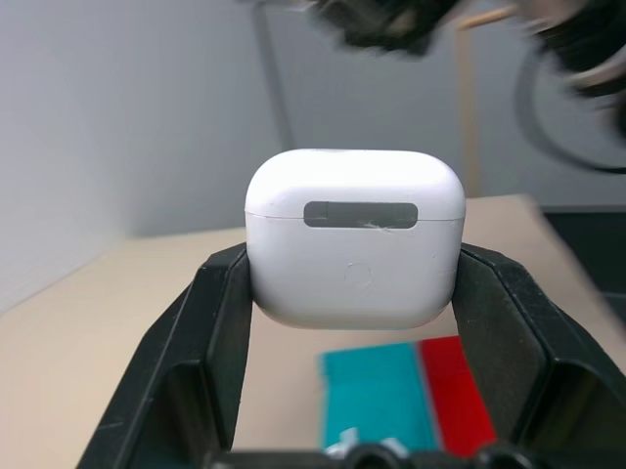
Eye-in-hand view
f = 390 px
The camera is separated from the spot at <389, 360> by 0.28 metres.
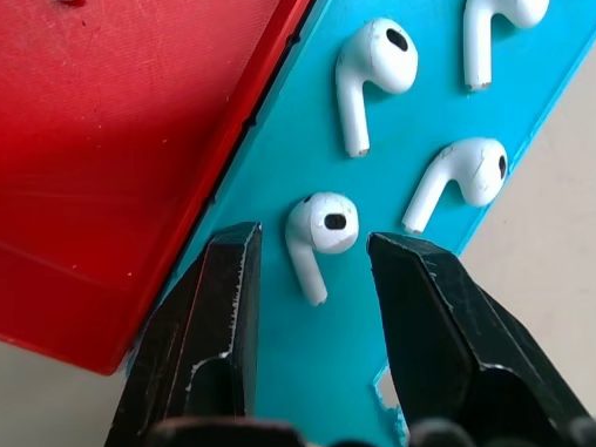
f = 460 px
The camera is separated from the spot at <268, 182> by 0.11 metres.
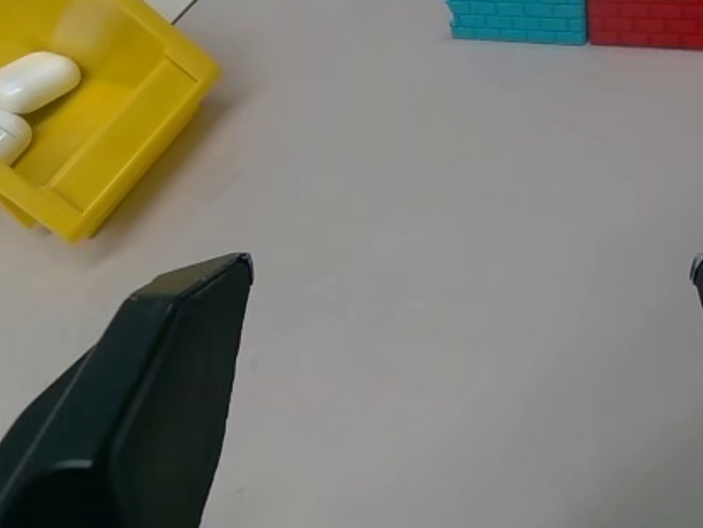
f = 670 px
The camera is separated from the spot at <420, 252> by 0.28 metres.
